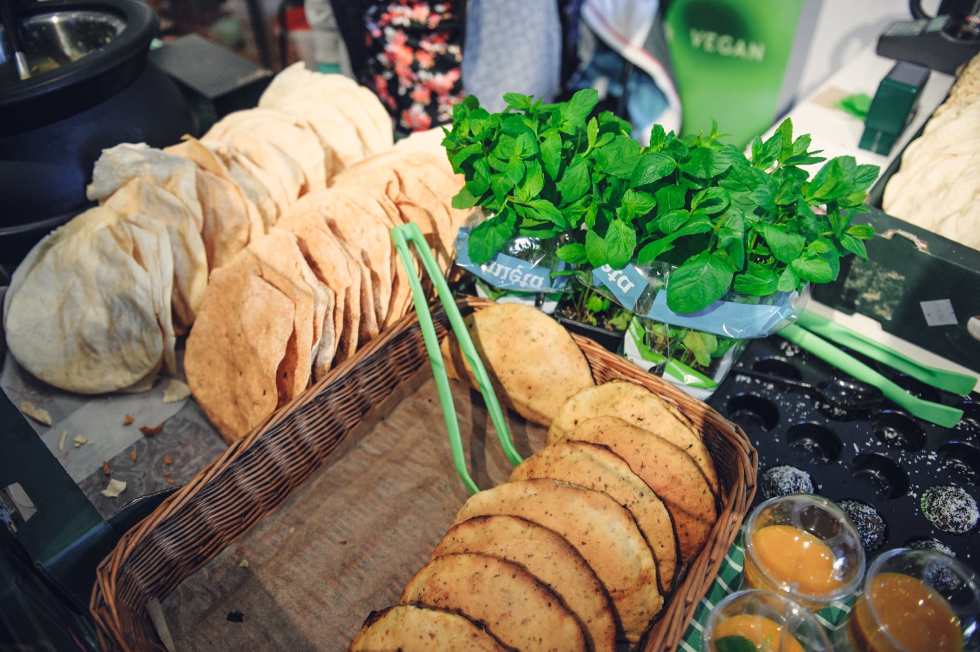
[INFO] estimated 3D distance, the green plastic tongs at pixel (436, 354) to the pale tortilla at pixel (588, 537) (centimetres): 20.5
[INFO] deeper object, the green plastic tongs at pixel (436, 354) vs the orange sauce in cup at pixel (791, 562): green plastic tongs
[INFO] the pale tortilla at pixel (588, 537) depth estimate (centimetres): 47.6
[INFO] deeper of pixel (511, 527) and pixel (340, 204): pixel (340, 204)
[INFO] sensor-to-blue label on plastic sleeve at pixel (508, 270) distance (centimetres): 61.9
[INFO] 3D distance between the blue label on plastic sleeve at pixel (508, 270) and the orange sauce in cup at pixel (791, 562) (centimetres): 31.8
